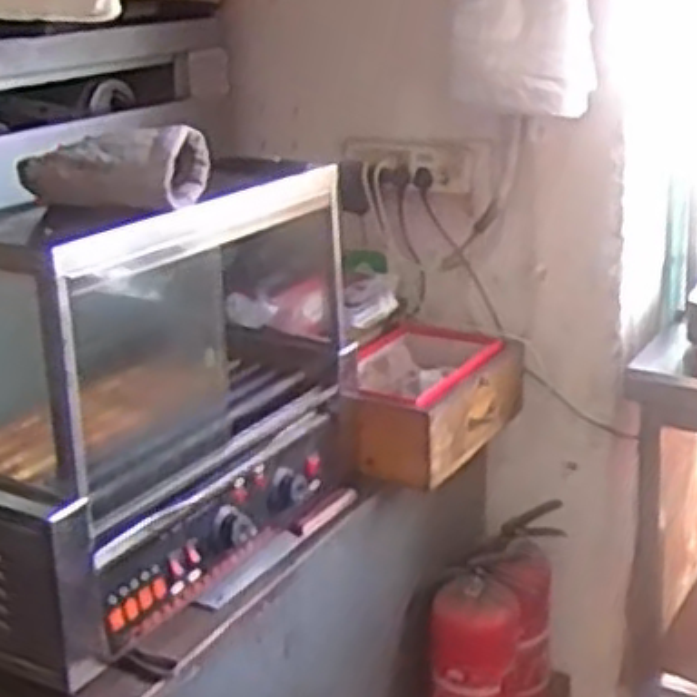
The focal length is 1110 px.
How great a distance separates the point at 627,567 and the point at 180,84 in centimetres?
116.7

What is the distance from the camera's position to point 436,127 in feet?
6.409

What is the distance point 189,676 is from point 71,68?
93.7 cm

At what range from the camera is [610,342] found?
1.841 meters

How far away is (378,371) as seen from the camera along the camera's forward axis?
6.025 feet

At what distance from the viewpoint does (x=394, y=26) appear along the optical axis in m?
1.939

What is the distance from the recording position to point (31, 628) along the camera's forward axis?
122.4 centimetres

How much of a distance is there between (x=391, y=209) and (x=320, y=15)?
1.306ft

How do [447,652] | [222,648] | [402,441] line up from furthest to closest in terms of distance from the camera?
[447,652], [402,441], [222,648]

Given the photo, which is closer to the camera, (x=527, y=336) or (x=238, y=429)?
(x=238, y=429)

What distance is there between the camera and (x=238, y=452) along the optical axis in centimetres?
145.1

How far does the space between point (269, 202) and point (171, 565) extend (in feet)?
1.475

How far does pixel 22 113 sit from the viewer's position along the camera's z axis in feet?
6.092

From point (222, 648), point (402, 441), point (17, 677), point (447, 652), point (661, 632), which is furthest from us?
point (661, 632)

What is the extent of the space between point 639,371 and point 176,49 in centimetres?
96.2

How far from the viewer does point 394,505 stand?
169.7cm

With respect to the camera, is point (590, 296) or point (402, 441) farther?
point (590, 296)

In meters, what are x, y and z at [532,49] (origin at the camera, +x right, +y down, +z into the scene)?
(0.286, -0.463, 1.675)

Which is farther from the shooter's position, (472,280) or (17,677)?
(472,280)

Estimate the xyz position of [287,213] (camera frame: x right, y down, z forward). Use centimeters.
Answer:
(-7.6, -17.5, 143.1)

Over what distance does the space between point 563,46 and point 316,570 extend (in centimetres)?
84.7

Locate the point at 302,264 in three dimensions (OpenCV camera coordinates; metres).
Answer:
(-0.070, -0.135, 1.760)

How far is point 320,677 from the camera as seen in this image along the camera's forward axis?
5.112 feet
